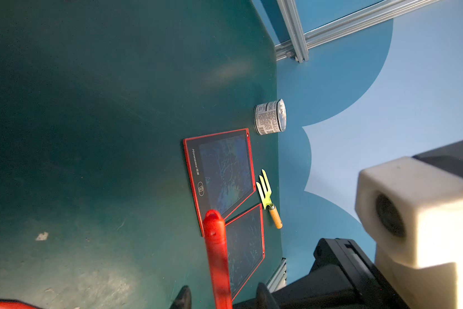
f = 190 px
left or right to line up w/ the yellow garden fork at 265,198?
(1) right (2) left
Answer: 1
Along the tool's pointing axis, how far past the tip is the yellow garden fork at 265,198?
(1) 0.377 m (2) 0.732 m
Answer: 1
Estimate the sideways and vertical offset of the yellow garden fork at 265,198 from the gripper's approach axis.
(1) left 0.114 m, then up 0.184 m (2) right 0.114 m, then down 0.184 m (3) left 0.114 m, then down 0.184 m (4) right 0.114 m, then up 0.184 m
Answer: 2
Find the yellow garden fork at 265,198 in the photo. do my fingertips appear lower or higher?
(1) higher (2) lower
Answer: 2
